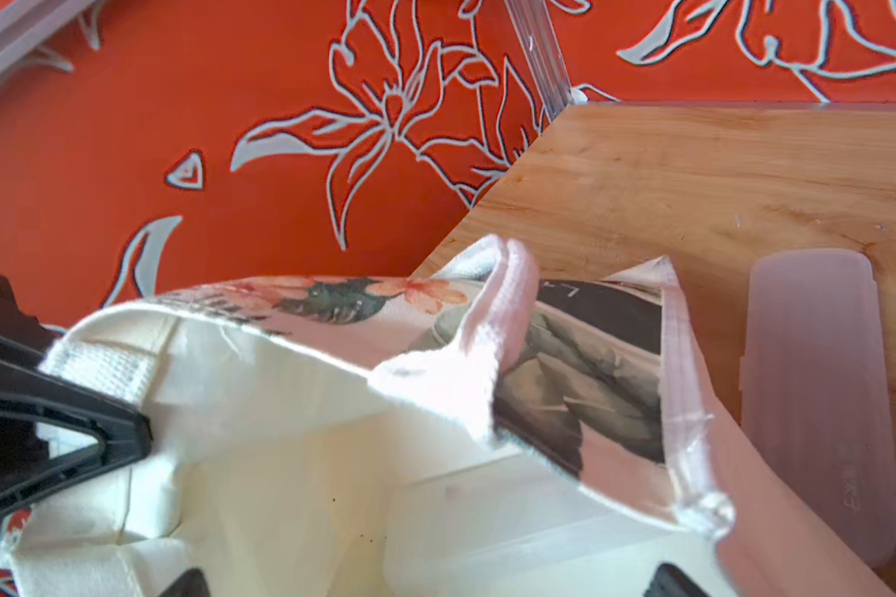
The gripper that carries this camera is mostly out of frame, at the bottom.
Prompt: The gripper tips — how far from the pink case seen at (817, 423), in cm?
Response: 34.7 centimetres

